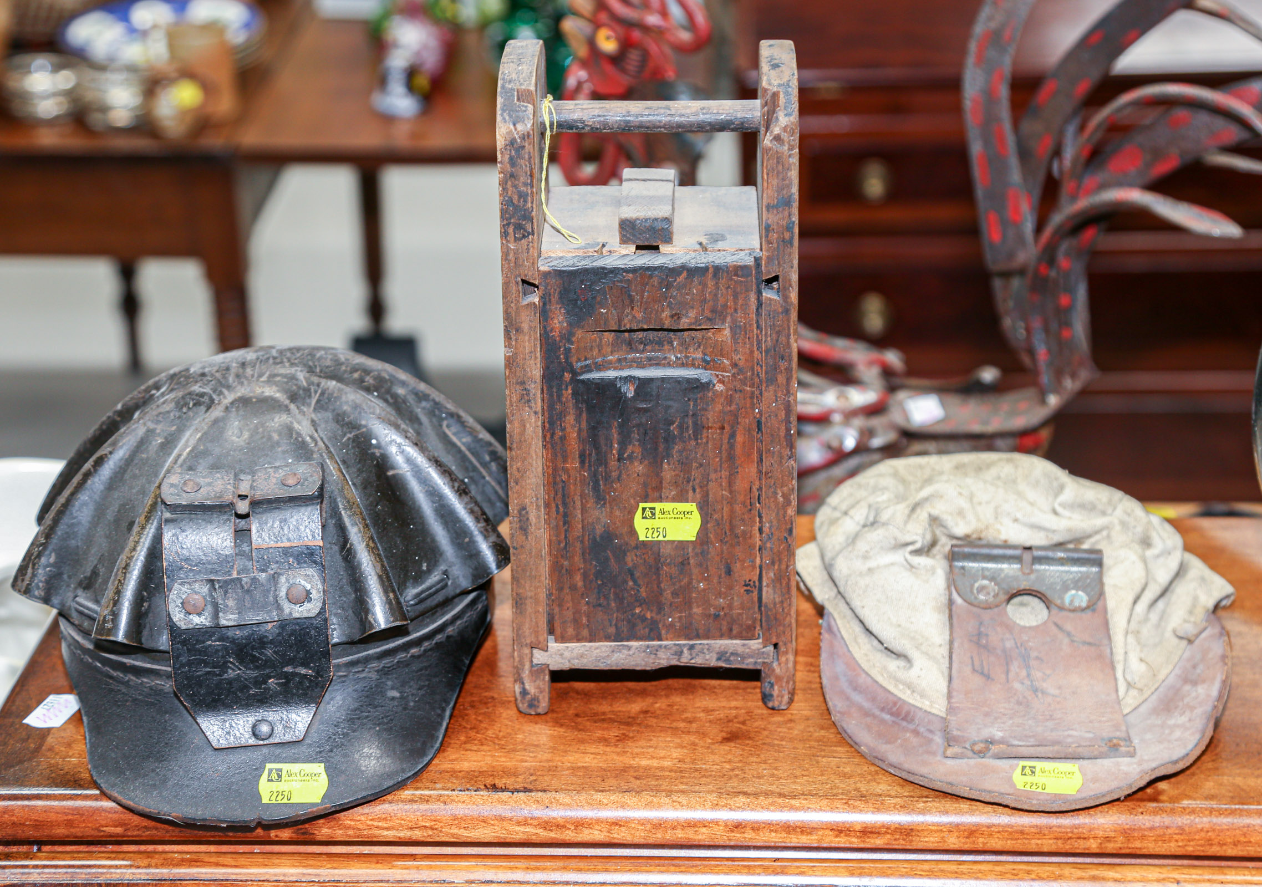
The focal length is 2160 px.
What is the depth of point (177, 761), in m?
0.951
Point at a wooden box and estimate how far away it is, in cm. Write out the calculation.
Location: (649, 390)
Endpoints: (649, 102), (654, 668)
Apparent span = √((654 - 649)² + (668 - 102)²) = 566 px
Actual span ≈ 24.8 cm
Depth = focal length · actual span / apparent span = 2160 · 24.8 / 566 = 94.6 cm
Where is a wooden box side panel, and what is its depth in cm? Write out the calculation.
Location: (525, 353)
Endpoints: (515, 40), (535, 712)
Apparent span = √((535 - 515)² + (712 - 40)²) = 672 px
Actual span ≈ 29.0 cm
Depth = focal length · actual span / apparent span = 2160 · 29.0 / 672 = 93.2 cm
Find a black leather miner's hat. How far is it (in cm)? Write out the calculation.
Location: (271, 583)
Endpoints: (131, 806), (400, 375)
Apparent span = √((400 - 131)² + (806 - 375)²) = 508 px
Actual span ≈ 22.7 cm
Depth = focal length · actual span / apparent span = 2160 · 22.7 / 508 = 96.5 cm
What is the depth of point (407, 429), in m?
0.999
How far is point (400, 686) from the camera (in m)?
0.986
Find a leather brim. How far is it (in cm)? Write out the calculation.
Location: (341, 733)
Endpoints: (87, 756), (458, 692)
Apparent span = √((458 - 87)² + (756 - 692)²) = 376 px
Actual span ≈ 16.9 cm
Depth = focal length · actual span / apparent span = 2160 · 16.9 / 376 = 97.1 cm
